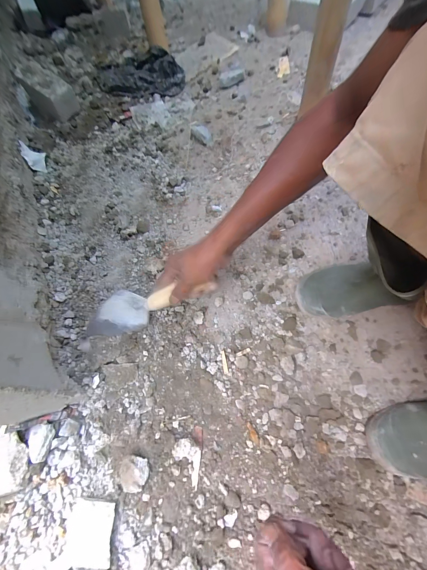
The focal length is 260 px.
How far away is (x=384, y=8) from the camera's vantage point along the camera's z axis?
83.7cm

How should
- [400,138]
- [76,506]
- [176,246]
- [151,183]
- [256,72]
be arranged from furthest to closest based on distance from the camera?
[256,72] > [151,183] > [176,246] > [76,506] > [400,138]

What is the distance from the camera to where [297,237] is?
0.589 metres

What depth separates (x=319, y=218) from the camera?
1.979 feet

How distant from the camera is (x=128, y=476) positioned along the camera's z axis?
15.93 inches

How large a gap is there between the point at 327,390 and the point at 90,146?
84.2cm

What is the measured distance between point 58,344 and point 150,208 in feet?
1.163

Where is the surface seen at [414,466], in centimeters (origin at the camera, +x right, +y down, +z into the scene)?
(30.3, 27.4, 38.7)

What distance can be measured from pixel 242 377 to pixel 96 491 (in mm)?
305

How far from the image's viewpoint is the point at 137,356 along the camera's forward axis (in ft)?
1.627

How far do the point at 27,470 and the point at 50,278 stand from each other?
1.102ft

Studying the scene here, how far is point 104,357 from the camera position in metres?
0.482

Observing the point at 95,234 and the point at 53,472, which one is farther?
the point at 95,234

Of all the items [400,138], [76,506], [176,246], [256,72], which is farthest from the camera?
[256,72]

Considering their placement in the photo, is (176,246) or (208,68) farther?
(208,68)

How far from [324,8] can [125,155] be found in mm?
524

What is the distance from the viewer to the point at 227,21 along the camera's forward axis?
907 mm

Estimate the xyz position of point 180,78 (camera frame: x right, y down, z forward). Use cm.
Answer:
(-10.5, -65.6, 81.6)

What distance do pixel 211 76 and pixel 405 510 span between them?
1135 millimetres

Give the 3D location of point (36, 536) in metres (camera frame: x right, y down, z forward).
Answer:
(-0.274, 0.390, 0.398)

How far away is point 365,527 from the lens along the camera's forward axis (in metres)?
0.392

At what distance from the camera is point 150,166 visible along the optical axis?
0.670m

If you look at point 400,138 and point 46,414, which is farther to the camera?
point 46,414
